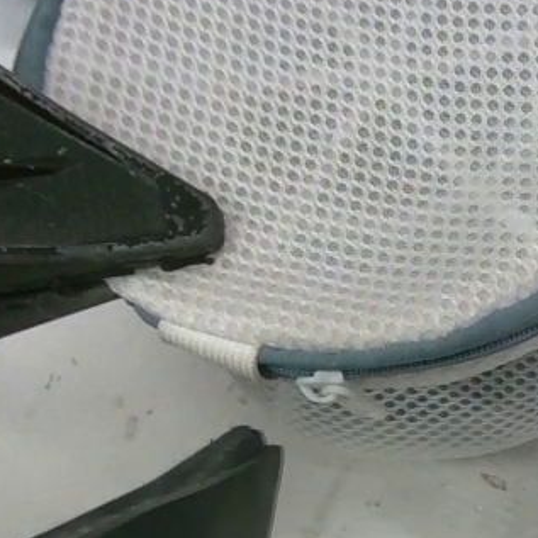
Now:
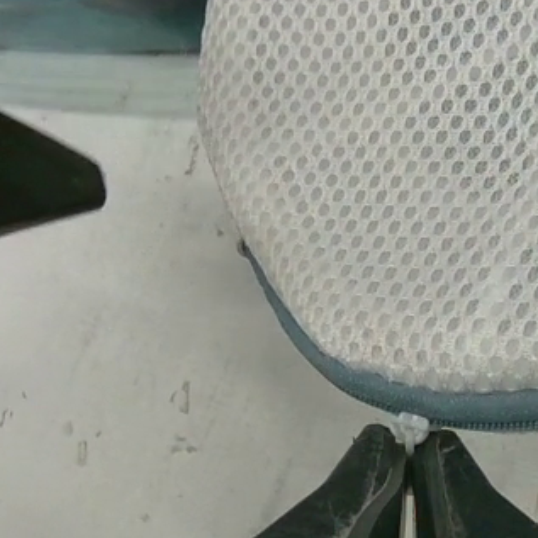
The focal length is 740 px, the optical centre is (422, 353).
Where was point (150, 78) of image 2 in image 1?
hidden
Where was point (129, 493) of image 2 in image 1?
hidden
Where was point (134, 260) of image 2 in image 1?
hidden
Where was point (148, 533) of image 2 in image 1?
hidden
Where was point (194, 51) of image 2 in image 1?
hidden
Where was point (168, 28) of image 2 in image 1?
hidden
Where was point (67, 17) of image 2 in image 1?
out of view
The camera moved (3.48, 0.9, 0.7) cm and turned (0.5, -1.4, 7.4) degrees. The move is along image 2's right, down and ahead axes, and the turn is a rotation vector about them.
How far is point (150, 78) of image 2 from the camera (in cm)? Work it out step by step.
Same point in image 1: hidden, so can't triangulate
Depth ≈ 38.8 cm
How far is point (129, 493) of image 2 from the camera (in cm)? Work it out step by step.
Same point in image 1: hidden, so can't triangulate
Depth ≈ 31.6 cm
